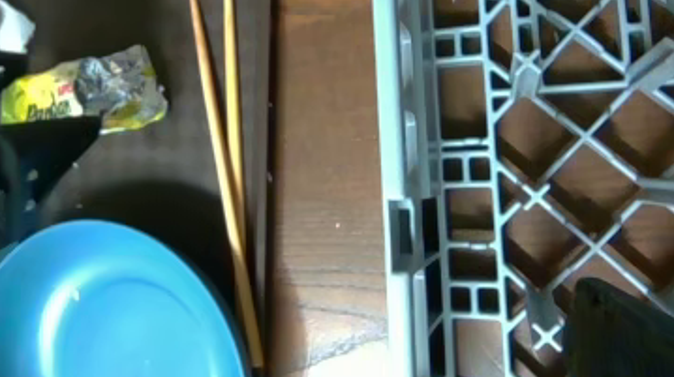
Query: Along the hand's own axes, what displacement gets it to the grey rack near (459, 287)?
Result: The TCP reaches the grey rack near (459, 287) after a tool-frame translation of 10.5 cm to the right, 14.6 cm down and 18.0 cm forward.
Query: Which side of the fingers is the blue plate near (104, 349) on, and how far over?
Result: Close to 10.3 cm to the left.
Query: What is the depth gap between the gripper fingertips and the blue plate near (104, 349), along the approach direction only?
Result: Around 23.0 cm forward.
